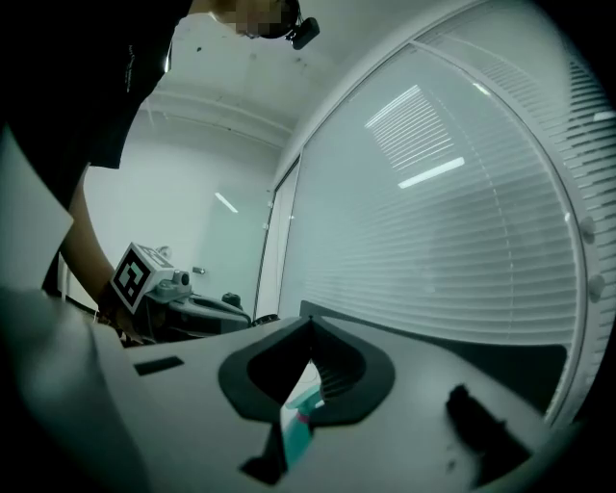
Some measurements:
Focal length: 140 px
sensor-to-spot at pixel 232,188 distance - 1.79 m
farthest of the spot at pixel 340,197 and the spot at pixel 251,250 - The spot at pixel 251,250
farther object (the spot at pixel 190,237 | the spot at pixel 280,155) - The spot at pixel 280,155
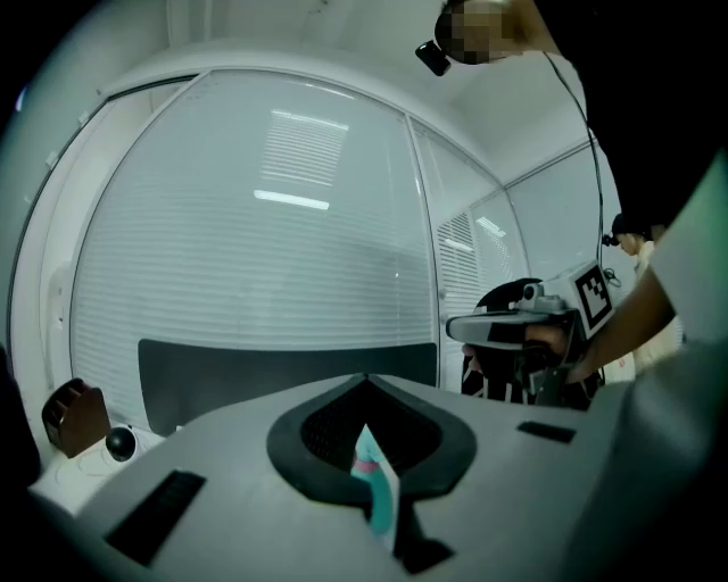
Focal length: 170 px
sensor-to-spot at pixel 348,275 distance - 0.49 m
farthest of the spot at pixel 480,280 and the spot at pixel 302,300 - The spot at pixel 480,280
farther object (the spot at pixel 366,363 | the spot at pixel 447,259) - The spot at pixel 447,259
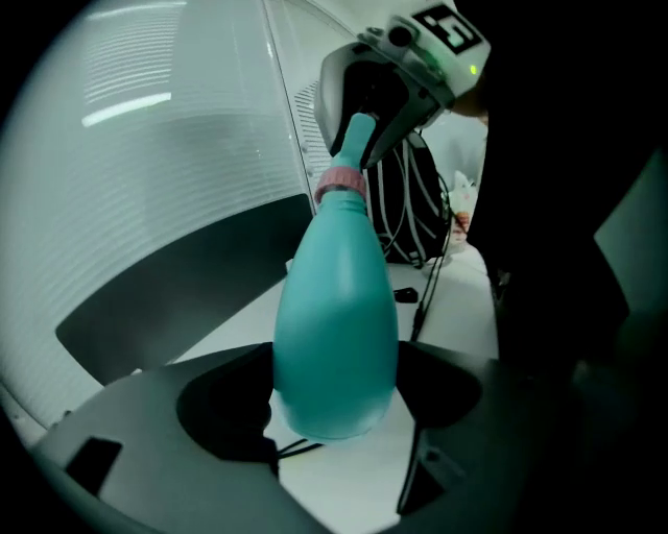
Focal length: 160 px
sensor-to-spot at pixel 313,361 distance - 0.06 m
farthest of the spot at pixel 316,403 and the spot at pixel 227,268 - The spot at pixel 227,268
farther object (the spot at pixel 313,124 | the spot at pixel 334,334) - The spot at pixel 313,124
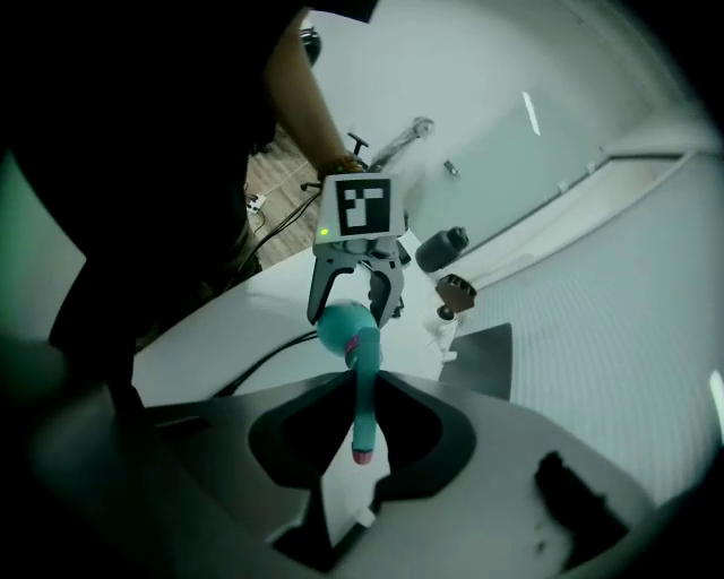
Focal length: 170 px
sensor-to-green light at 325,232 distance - 0.17 m
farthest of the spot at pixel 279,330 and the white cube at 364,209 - The spot at pixel 279,330
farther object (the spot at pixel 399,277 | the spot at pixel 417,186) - The spot at pixel 417,186
